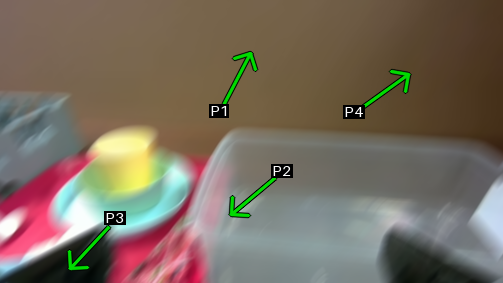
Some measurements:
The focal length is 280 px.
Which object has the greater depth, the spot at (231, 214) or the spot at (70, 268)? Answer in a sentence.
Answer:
That's the spot at (231, 214).
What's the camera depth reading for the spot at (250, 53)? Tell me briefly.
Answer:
551 millimetres or so.
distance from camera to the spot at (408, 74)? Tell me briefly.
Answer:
Estimated at 541 millimetres.
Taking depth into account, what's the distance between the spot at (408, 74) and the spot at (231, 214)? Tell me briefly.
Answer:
Approximately 434 millimetres.
